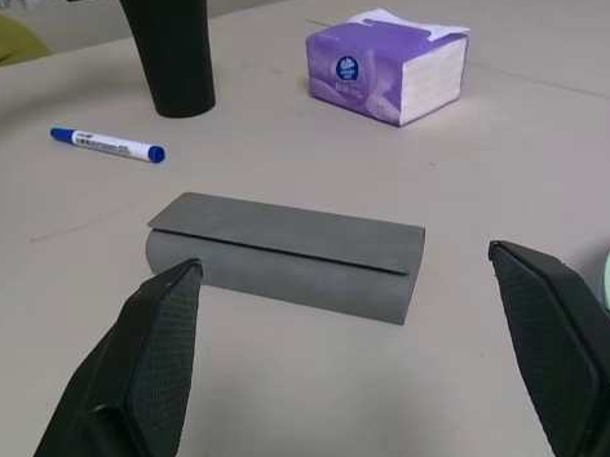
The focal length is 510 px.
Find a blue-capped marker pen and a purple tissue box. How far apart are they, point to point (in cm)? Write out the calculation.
Blue-capped marker pen: pixel (136, 150), depth ≈ 42.9 cm
Purple tissue box: pixel (388, 69), depth ≈ 43.4 cm
Gap across the image ≈ 22.5 cm
Depth gap = 43.4 - 42.9 = 0.5 cm
Total distance = √(gap across the image² + depth gap²) = √(22.5² + 0.5²) = 22.5 cm
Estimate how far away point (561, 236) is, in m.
0.324
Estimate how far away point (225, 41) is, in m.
0.692
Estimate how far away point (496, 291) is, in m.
0.288
